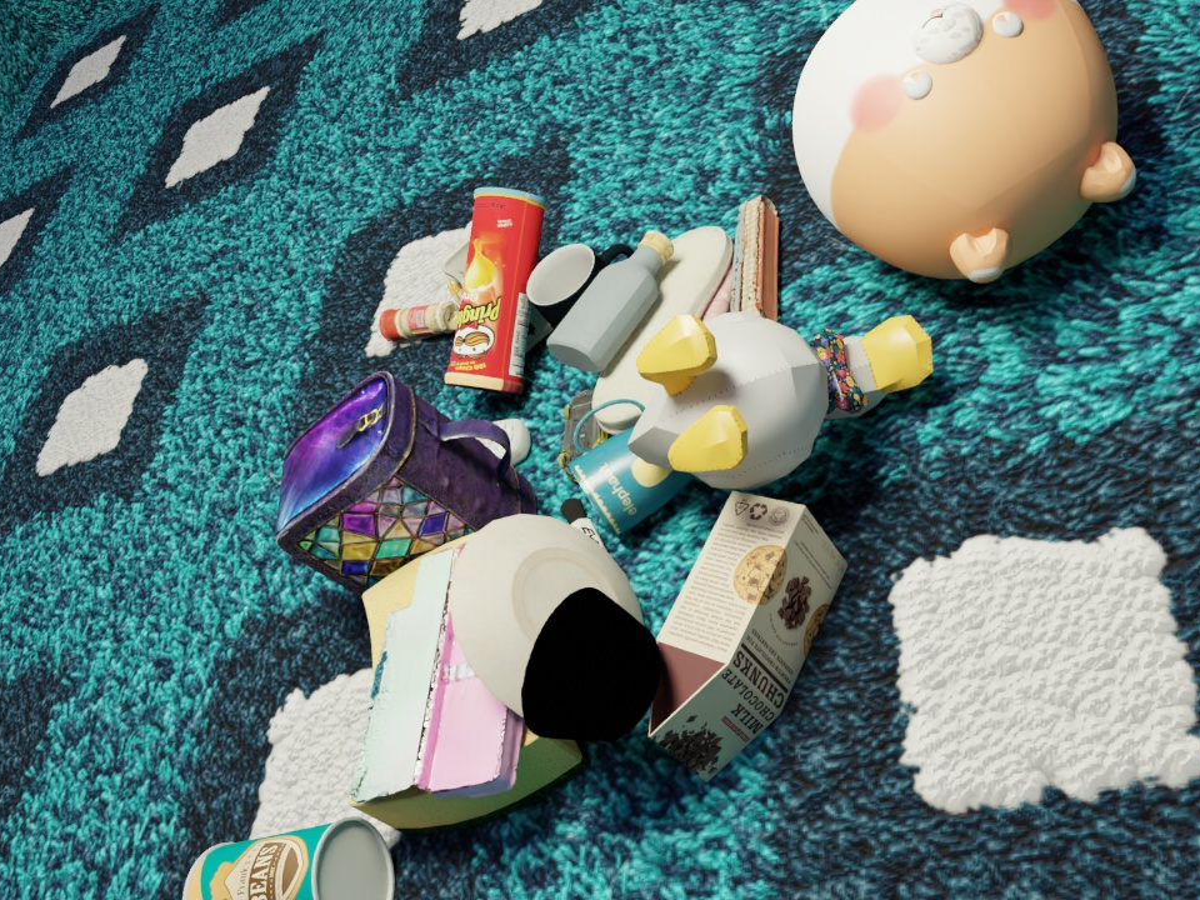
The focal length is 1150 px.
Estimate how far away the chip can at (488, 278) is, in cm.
125.5
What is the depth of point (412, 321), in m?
1.40
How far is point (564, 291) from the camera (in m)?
1.20
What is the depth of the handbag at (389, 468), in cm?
111.8
